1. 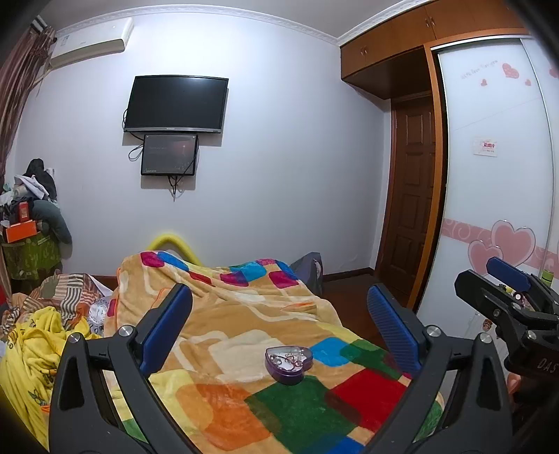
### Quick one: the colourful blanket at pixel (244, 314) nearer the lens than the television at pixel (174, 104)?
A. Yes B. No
A

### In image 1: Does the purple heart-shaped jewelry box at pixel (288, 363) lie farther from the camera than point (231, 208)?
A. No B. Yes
A

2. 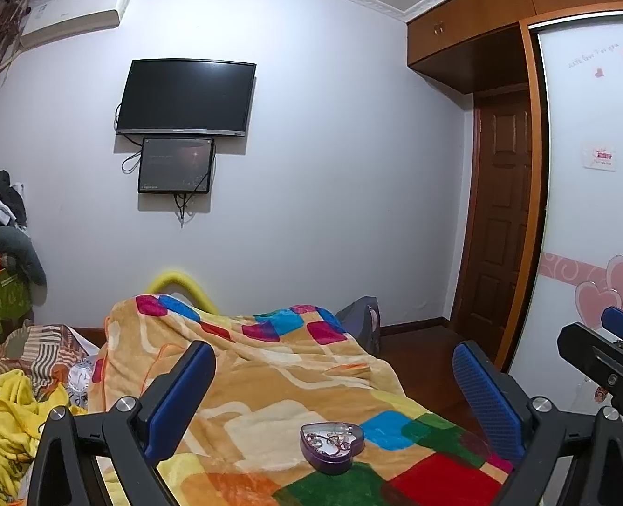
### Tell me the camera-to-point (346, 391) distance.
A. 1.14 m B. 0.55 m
B

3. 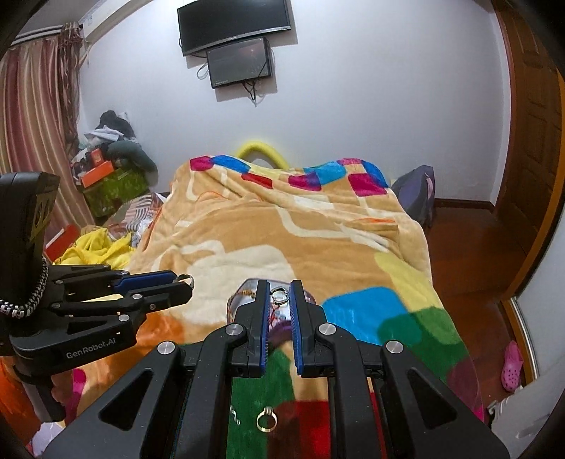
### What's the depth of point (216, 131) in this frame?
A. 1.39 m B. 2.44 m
A

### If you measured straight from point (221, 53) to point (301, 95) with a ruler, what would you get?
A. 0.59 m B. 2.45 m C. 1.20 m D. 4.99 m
A

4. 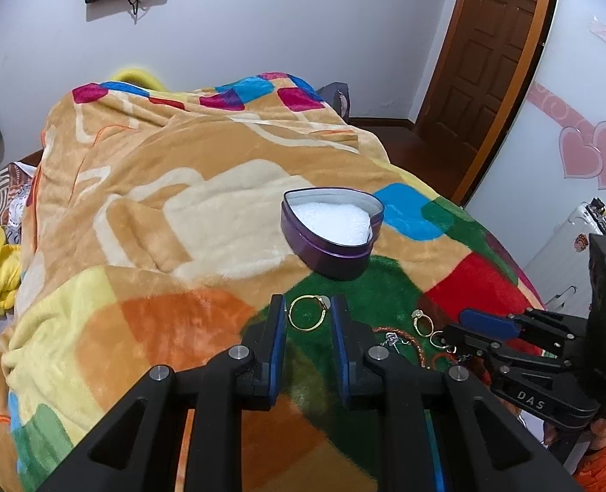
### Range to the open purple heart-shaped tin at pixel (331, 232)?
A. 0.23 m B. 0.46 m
A

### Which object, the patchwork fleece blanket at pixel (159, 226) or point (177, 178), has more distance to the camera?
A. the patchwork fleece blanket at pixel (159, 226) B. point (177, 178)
B

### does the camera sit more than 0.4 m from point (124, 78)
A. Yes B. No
A

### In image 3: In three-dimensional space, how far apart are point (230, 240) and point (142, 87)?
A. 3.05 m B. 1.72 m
B

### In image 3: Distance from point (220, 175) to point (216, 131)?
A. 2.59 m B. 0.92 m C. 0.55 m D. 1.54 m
B

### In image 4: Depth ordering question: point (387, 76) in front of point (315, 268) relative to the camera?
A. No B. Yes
A

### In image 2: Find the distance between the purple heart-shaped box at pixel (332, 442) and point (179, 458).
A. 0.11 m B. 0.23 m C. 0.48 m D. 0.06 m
B

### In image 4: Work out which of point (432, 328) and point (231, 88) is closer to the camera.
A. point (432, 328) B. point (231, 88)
A

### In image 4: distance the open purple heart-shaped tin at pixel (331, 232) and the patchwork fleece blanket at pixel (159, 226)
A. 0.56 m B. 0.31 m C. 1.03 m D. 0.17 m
D

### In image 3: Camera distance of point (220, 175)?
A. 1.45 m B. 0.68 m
B

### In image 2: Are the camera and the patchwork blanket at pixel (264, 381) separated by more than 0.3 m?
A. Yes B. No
A

